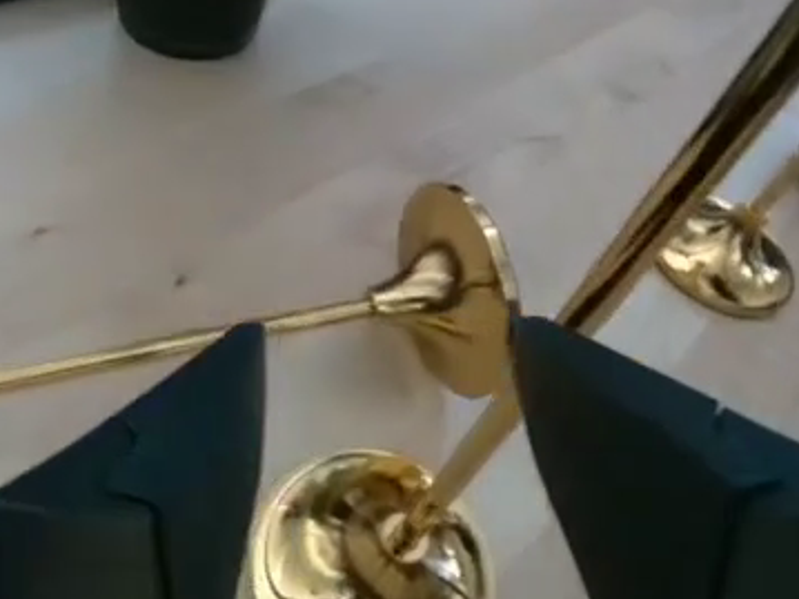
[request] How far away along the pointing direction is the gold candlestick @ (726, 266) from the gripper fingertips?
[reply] The gold candlestick @ (726, 266) is 0.177 meters ahead.
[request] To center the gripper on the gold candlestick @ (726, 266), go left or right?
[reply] Right.
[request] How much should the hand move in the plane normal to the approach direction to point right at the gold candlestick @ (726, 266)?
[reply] Shift 0.158 meters right and 0.065 meters down.
